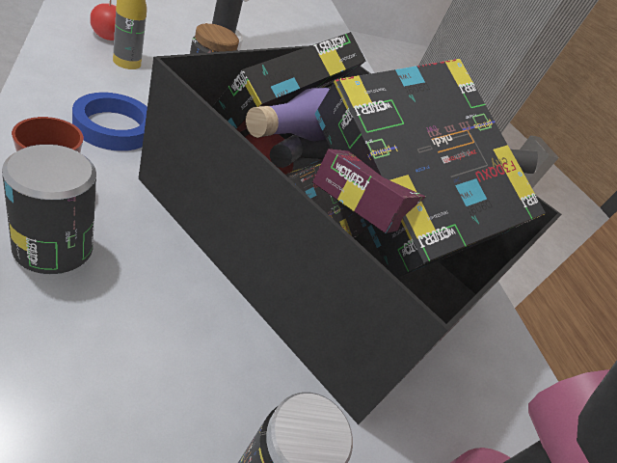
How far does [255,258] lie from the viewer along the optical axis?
0.49m

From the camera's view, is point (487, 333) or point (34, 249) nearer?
point (34, 249)

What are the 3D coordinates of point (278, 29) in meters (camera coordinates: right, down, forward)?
(-0.074, -0.491, 1.129)

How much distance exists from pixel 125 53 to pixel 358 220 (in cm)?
49.4

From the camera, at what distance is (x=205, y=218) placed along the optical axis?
525 mm

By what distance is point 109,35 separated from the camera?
0.80 m

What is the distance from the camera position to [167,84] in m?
0.49

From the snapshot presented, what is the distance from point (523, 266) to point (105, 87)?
2.07 m

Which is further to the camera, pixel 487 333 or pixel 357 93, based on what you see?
pixel 487 333

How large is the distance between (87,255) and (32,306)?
0.07 m

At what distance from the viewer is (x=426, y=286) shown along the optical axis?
2.096ft

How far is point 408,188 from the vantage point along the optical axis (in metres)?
0.43

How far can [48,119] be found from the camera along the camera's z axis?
1.666ft

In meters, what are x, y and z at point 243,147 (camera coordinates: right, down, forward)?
(-0.062, -0.080, 0.441)

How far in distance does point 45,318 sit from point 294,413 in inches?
10.46

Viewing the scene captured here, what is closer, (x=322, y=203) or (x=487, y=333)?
(x=322, y=203)

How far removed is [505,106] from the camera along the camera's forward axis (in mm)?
2476
